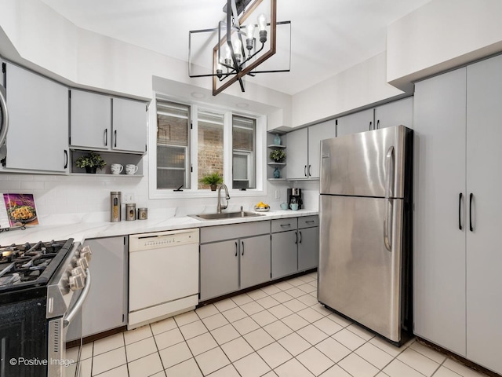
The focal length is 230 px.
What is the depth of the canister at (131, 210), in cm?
249.8
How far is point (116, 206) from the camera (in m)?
2.412
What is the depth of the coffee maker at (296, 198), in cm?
387.3
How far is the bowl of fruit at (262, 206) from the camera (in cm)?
349.6
